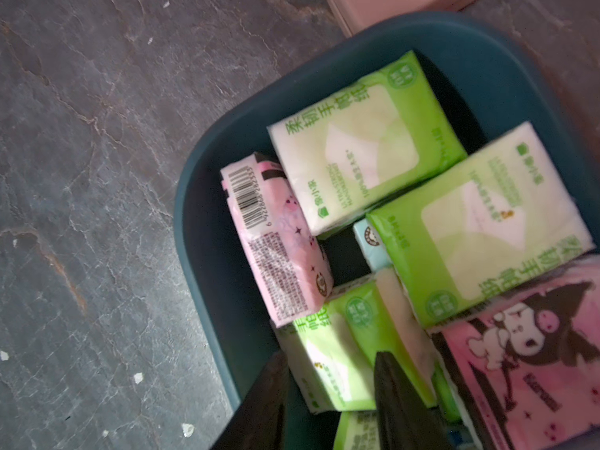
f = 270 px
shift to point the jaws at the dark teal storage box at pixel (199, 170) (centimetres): left: 5.9, up: 5.2
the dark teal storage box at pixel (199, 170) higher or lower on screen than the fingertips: higher
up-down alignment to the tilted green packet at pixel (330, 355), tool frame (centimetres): down: 2.3
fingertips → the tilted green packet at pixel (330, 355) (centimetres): 3.2
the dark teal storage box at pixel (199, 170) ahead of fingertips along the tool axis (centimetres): 5.4
